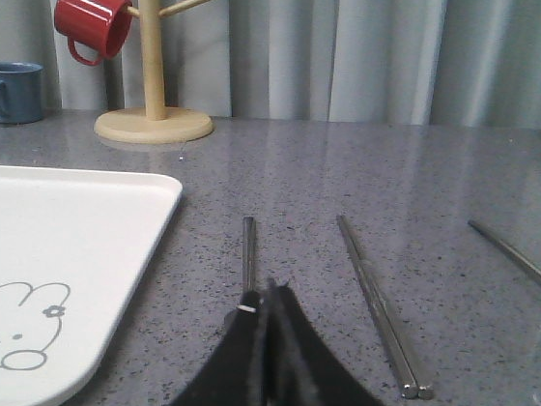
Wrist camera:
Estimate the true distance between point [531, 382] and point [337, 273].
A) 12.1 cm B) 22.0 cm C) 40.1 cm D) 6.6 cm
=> A)
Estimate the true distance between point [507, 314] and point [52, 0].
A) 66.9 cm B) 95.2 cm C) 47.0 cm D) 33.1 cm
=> A)
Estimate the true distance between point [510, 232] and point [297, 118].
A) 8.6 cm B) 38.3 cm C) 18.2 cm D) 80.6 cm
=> B)
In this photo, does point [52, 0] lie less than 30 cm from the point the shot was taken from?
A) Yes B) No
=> B)
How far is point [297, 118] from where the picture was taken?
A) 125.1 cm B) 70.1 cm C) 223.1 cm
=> B)
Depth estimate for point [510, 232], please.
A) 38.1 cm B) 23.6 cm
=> A)
